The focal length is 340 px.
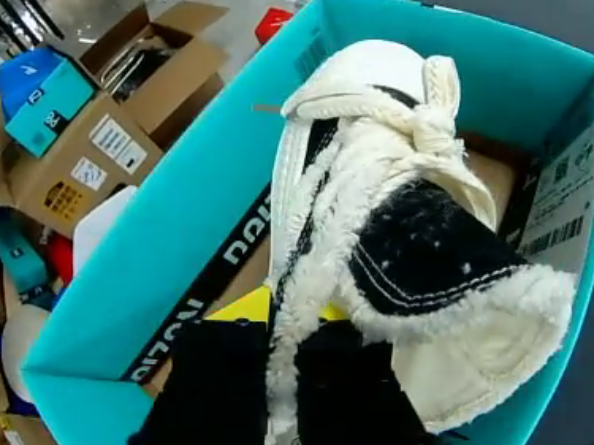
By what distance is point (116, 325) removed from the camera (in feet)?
0.618

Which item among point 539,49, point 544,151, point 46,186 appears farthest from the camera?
point 46,186

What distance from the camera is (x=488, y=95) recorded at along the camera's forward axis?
214 millimetres

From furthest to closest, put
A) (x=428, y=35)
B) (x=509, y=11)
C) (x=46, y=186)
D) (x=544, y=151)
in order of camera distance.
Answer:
(x=46, y=186), (x=509, y=11), (x=544, y=151), (x=428, y=35)

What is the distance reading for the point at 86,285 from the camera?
162mm

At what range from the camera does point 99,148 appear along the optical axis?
0.954 m

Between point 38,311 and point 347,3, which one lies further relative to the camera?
point 38,311

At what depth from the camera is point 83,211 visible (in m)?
1.014

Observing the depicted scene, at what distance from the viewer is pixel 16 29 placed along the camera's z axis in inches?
53.50

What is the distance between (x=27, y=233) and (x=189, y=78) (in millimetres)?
939

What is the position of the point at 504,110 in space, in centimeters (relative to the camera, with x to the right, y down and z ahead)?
(16.5, -8.1, 21.6)

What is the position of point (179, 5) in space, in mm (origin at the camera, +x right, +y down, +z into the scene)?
(-624, -1128, 1420)

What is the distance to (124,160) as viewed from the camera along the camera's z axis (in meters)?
1.063

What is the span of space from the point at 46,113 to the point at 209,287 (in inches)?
36.95

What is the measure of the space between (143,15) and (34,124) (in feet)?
3.245

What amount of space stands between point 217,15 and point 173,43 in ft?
0.994

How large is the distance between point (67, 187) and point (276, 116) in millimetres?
1024

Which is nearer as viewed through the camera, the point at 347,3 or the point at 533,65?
the point at 533,65

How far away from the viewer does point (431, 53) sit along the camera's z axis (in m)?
0.208

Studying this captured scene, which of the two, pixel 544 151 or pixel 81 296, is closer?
pixel 81 296

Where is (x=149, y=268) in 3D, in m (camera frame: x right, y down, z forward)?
(-0.090, 0.031, 0.192)

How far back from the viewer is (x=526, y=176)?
0.785 feet

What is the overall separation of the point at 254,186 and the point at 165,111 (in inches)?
43.57
